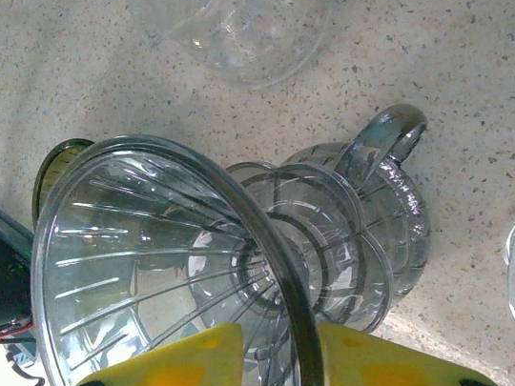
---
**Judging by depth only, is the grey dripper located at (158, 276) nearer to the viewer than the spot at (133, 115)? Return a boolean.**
true

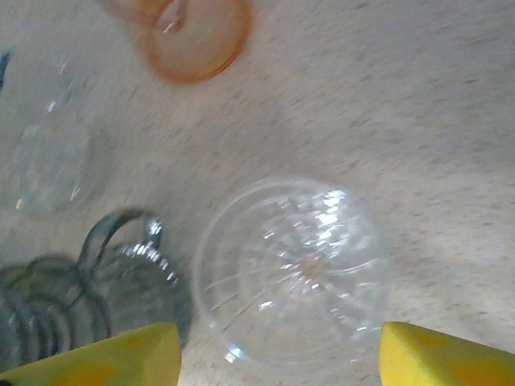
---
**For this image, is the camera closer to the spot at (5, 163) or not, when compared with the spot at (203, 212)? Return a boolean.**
false

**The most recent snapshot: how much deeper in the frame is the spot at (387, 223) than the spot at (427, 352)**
The spot at (387, 223) is farther by 0.192 metres.

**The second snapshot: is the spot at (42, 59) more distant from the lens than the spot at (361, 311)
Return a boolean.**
true

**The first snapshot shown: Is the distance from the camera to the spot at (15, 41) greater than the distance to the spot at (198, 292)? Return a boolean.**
true

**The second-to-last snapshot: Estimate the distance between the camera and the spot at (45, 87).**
About 0.397 metres.

